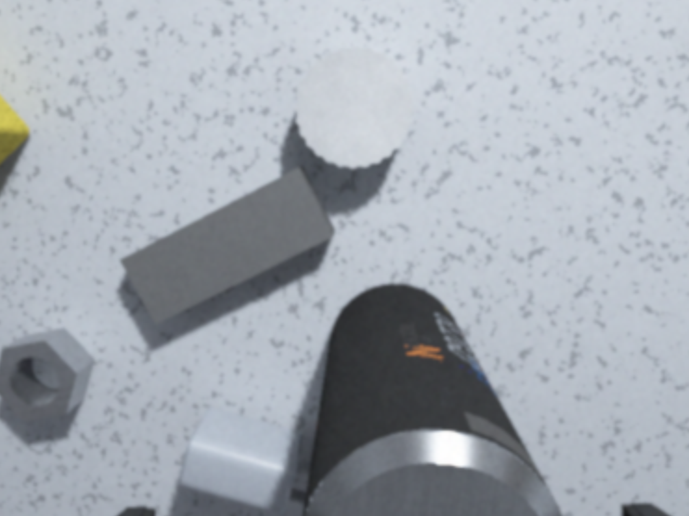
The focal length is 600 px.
range to the charger at 244,461: 22.3 cm
the block at 229,245 camera depth: 22.6 cm
Euclidean distance the nut at 30,387 to the block at 229,245: 10.9 cm
